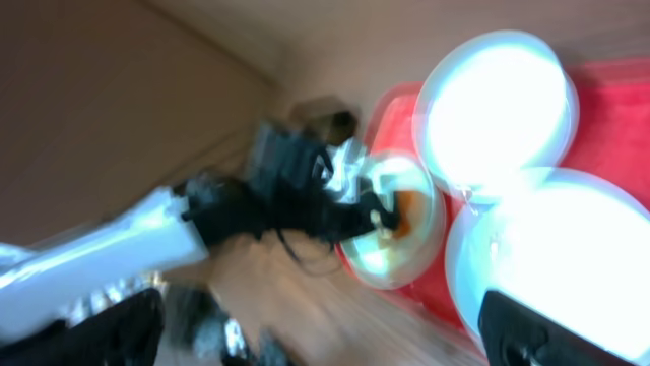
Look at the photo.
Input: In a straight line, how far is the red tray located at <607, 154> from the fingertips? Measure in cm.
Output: 34.4 centimetres
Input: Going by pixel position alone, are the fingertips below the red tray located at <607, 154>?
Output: yes
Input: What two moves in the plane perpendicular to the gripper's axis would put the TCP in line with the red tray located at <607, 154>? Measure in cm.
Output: right 26.4 centimetres and down 3.1 centimetres
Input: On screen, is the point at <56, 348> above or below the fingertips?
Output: below
